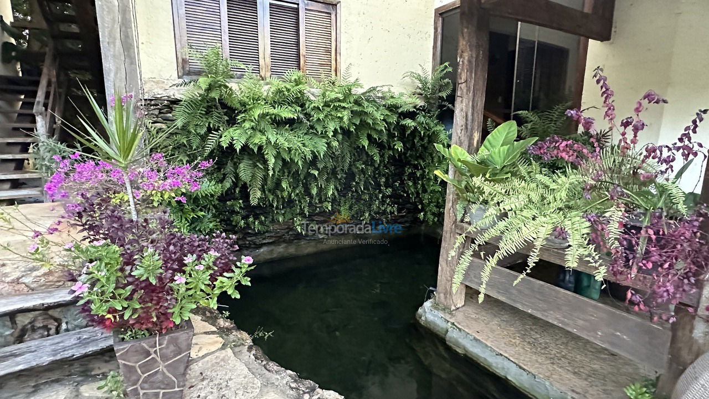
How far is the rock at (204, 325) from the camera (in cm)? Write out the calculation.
Edges: (194, 329), (217, 329)
Physical size ~ 16.7 cm
Size in pixels = 217 - 194 = 23 px
Focal length ~ 340 px
Depth = focal length * physical size / size in pixels = 340 * 16.7 / 23 = 246.9 cm
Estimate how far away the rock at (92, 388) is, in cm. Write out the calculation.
Edges: (80, 395), (108, 395)
Physical size ~ 14.4 cm
Size in pixels = 108 - 80 = 28 px
Depth = focal length * physical size / size in pixels = 340 * 14.4 / 28 = 174.9 cm
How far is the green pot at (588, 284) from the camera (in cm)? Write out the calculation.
Edges: (574, 282), (601, 289)
Physical size ~ 22.2 cm
Size in pixels = sqrt((601 - 574)**2 + (289 - 282)**2) = 28 px
Depth = focal length * physical size / size in pixels = 340 * 22.2 / 28 = 269.6 cm
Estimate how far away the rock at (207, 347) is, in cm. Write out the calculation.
Edges: (190, 351), (223, 340)
Physical size ~ 22.5 cm
Size in pixels = sqrt((223 - 190)**2 + (351 - 340)**2) = 35 px
Depth = focal length * physical size / size in pixels = 340 * 22.5 / 35 = 218.6 cm
